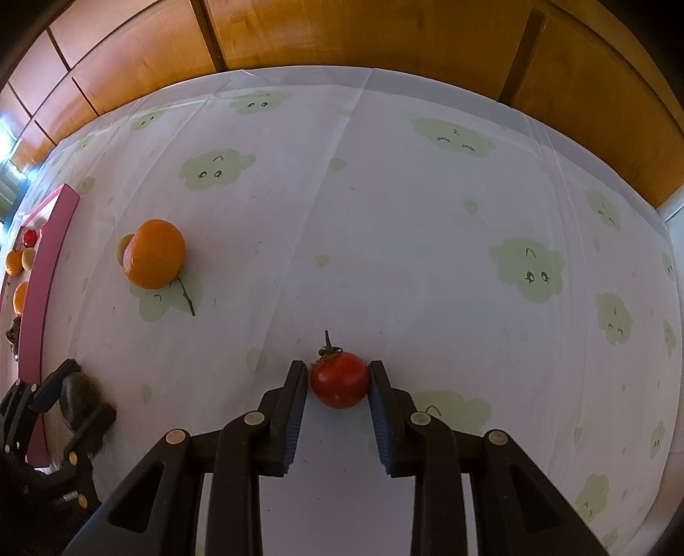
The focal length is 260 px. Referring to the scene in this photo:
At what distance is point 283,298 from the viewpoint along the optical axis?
0.437 feet

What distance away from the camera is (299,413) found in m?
0.091

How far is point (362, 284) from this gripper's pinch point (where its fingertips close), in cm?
4.6

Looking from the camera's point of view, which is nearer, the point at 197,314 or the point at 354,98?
the point at 197,314

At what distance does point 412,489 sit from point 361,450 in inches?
1.40

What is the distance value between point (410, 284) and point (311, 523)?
137 millimetres

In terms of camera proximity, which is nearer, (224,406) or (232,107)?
(224,406)

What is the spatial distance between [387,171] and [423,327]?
0.102 m

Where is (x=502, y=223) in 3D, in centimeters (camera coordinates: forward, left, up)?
(14.2, -10.8, 4.9)

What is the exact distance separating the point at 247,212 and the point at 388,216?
0.282 feet

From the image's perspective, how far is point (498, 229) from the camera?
5.54 inches

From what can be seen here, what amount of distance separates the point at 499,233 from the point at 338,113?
15.4cm

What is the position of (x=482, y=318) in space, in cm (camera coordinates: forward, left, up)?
(12.6, -7.8, -1.1)

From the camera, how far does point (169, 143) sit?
0.180m

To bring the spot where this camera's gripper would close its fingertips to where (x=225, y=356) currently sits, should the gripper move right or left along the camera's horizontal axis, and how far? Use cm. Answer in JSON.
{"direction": "left", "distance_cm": 5.8}

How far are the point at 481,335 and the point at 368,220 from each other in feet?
0.293

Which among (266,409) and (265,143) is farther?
(265,143)

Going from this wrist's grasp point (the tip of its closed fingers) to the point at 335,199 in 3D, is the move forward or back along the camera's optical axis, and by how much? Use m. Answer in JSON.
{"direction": "forward", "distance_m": 0.020}

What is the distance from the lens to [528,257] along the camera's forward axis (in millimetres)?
135

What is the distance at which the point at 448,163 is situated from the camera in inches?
6.17

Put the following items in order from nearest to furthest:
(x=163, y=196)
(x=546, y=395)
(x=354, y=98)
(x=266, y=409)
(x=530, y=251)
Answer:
(x=266, y=409)
(x=546, y=395)
(x=530, y=251)
(x=163, y=196)
(x=354, y=98)

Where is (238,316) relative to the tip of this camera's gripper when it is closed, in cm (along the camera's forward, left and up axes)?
(0.2, 5.3, 2.7)

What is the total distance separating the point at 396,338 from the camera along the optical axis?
12.5 centimetres

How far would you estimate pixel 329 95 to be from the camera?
0.606ft

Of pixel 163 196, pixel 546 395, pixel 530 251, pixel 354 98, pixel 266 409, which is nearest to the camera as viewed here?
pixel 266 409

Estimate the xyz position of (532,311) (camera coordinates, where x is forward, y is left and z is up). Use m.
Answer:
(0.125, -0.116, -0.007)

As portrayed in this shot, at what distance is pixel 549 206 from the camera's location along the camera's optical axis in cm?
14.6
